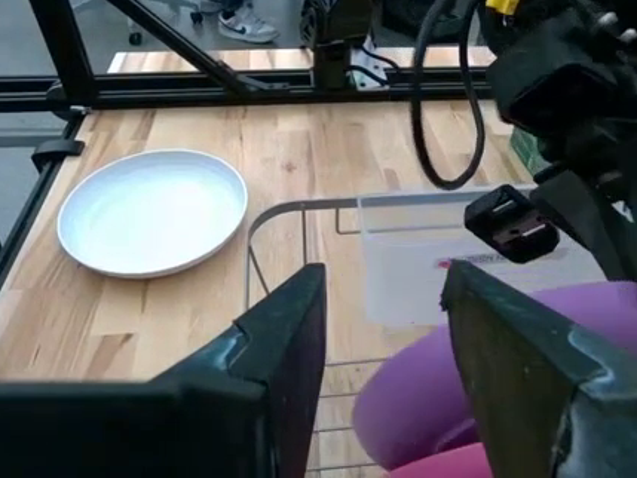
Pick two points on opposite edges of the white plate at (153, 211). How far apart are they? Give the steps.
Physical span ≈ 18.9 cm
Edge pixels: (60, 237), (245, 191)
Span in the image = √((245 − 60)² + (237 − 191)²) = 191 px
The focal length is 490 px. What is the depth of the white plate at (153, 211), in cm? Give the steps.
Depth = focal length × physical span / span in the image = 490 × 18.9 / 191 = 48.5 cm
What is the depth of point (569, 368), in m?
0.061
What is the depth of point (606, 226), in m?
0.227
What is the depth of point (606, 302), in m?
0.196
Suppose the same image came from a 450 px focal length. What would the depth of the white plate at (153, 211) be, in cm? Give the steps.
Depth = focal length × physical span / span in the image = 450 × 18.9 / 191 = 44.5 cm
